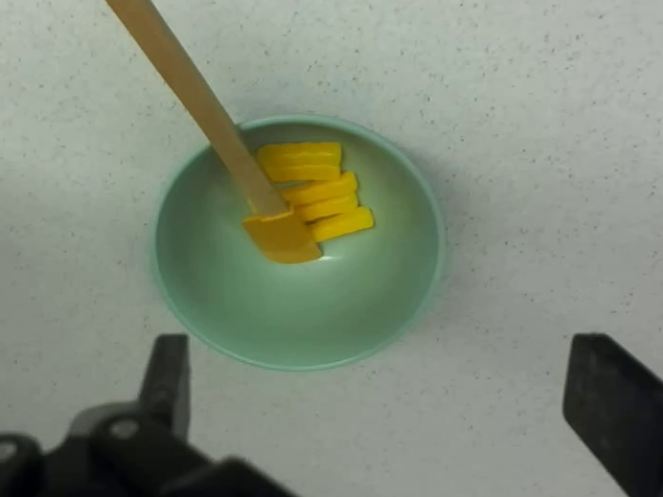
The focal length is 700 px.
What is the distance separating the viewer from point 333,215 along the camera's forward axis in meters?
0.447

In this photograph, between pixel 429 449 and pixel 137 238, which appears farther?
pixel 429 449

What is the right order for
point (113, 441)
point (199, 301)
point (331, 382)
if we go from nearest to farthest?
point (113, 441)
point (199, 301)
point (331, 382)

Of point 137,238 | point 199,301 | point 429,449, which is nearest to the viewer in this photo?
point 199,301

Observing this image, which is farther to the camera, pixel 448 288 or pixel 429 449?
pixel 429 449

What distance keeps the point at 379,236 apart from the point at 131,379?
241 millimetres

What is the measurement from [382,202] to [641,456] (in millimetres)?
308

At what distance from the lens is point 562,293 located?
50.5cm

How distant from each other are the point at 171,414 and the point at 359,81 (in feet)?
1.089

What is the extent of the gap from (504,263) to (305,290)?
137 millimetres

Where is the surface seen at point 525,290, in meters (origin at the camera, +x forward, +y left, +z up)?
(0.502, -0.131, -0.029)

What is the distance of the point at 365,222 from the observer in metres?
0.444

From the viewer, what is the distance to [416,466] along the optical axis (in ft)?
1.937

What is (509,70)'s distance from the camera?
0.425 metres

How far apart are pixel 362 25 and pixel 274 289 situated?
0.170 m

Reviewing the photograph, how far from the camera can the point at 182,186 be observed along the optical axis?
40.1cm

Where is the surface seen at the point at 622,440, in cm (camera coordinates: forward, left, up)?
(14.4, -5.5, -3.7)

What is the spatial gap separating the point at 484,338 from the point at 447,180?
131 mm

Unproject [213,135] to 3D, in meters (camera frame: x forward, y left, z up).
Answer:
(0.342, 0.058, 0.056)

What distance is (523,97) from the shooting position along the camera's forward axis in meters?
0.433

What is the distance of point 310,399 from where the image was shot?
0.552 metres

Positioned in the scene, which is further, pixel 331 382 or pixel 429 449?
pixel 429 449

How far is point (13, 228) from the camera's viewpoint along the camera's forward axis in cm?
47.6
